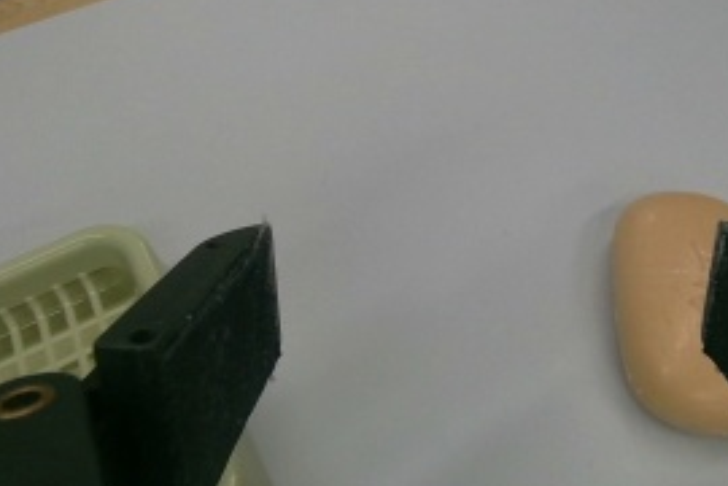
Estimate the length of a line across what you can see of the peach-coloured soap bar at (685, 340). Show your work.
Real size ≈ 8.6 cm
Opposite edges: (674, 191), (693, 431)
Size in pixels = √((693 − 674)² + (431 − 191)²) = 241 px
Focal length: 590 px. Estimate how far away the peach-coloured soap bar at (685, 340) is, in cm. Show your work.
Distance from the camera = focal length × real size ÷ size in pixels = 590 × 8.6 ÷ 241 = 21.1 cm
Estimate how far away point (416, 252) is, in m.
0.231
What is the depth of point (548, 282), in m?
0.223
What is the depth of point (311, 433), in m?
0.191
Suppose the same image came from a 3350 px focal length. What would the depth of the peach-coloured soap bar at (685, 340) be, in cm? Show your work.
Distance from the camera = focal length × real size ÷ size in pixels = 3350 × 8.6 ÷ 241 = 119.5 cm
